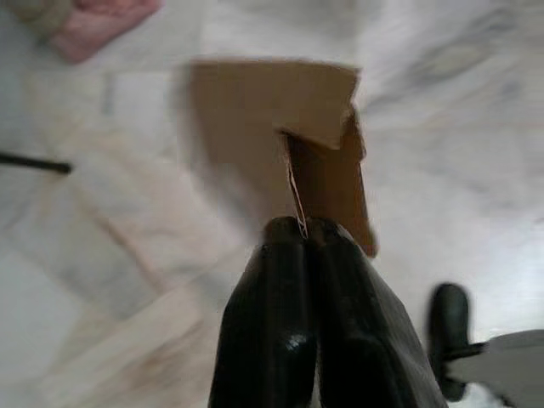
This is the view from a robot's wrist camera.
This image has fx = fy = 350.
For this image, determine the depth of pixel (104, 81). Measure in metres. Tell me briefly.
From the viewpoint of this photo, pixel (104, 81) is 0.810 metres away.
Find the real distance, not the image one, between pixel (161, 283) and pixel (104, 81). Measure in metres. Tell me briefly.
The straight-line distance between pixel (161, 283) and pixel (104, 81) is 0.489 metres.
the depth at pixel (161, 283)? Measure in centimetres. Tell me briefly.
In this image, the depth of pixel (161, 283) is roughly 71.1 centimetres.
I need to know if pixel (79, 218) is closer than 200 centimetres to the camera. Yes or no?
yes
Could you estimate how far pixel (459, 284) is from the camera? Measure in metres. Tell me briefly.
The distance between the lens and pixel (459, 284) is 0.602 metres.
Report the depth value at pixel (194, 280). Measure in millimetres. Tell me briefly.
Seen from the camera, pixel (194, 280) lies at a depth of 692 millimetres.
